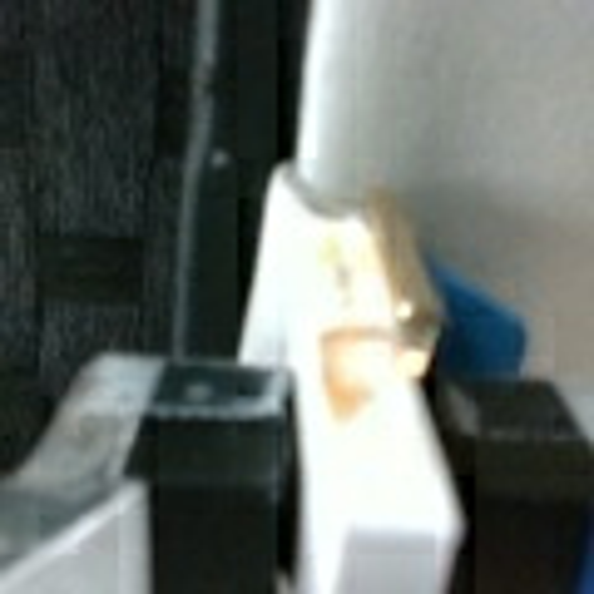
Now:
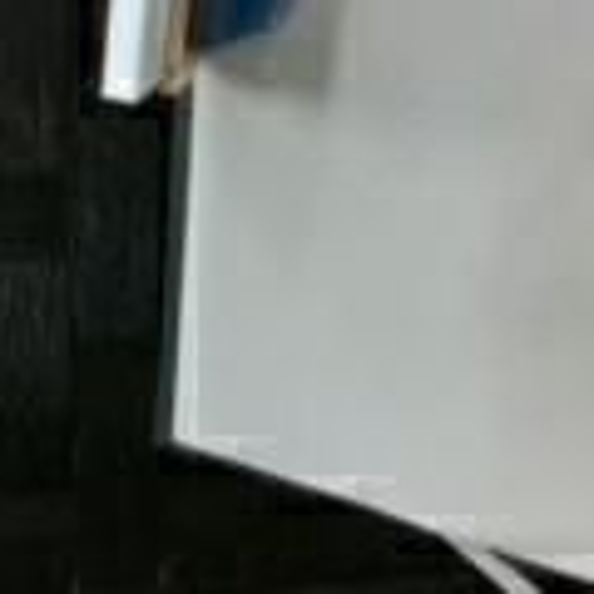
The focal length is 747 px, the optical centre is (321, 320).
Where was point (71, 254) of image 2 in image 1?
[145, 300]
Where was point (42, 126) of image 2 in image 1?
[130, 200]
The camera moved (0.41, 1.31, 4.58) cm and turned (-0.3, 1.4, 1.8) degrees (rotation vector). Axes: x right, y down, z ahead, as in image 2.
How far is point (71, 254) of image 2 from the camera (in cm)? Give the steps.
Same point in image 1: (145, 300)
Lens distortion: small
With the camera's turn undone = (145, 300) rotated by (0.3, -1.4, -1.8) degrees = (125, 302)
Shift in x = 125 - 71 = 54 px
Pixels from centre = 125 - 321 = -196 px
Depth = (focal length × move right - pixels from centre × move ahead) / shift = (747 × 0.41 - (-196) × 4.58) / 54 = (306.27 - (-897.68)) / 54 = 1203.95 / 54 = 22.3 cm
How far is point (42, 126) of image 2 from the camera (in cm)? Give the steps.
Same point in image 1: (130, 200)
Lens distortion: small
With the camera's turn undone = (130, 200) rotated by (0.3, -1.4, -1.8) degrees = (106, 202)
Shift in y = 202 - 126 = 76 px
Pixels from centre = 202 - 320 = -118 px
Depth = (focal length × move down - pixels from centre × move ahead) / shift = (747 × 1.31 - (-118) × 4.58) / 76 = (978.57 - (-540.44)) / 76 = 1519.01 / 76 = 20.0 cm
